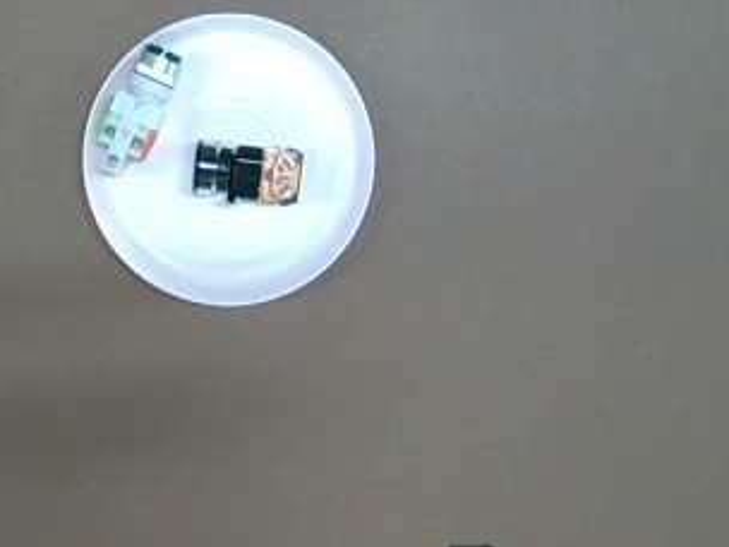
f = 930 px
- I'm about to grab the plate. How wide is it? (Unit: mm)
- 185 millimetres
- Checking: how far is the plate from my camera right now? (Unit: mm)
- 598 millimetres
